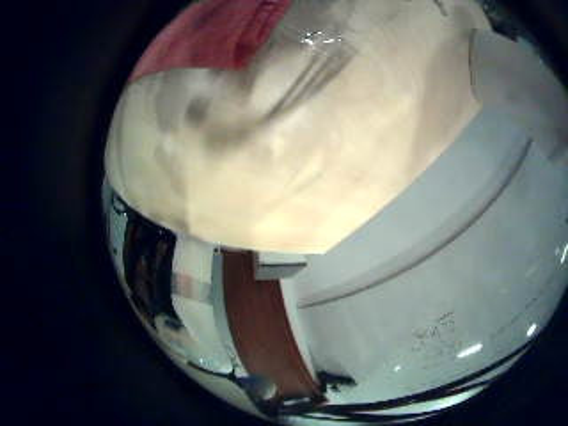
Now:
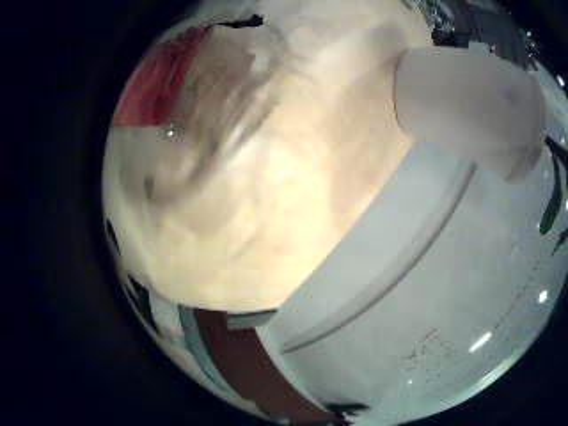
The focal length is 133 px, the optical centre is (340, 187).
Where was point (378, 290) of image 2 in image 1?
[408, 260]
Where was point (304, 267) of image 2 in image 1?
[363, 209]
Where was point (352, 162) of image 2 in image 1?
[437, 106]
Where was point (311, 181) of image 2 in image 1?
[405, 111]
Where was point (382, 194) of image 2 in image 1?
[431, 165]
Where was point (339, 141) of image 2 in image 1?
[432, 82]
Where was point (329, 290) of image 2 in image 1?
[359, 251]
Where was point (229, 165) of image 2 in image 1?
[347, 70]
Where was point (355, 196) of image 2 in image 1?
[430, 143]
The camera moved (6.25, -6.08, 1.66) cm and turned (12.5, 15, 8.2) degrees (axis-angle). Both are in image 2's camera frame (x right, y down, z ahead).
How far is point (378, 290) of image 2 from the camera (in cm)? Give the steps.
Match in image 1: (408, 260)
Lens distortion: too large to triangulate
Estimated depth ≈ 55.6 cm
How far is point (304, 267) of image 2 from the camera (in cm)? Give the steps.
Match in image 1: (363, 209)
Lens distortion: too large to triangulate
Estimated depth ≈ 24.2 cm
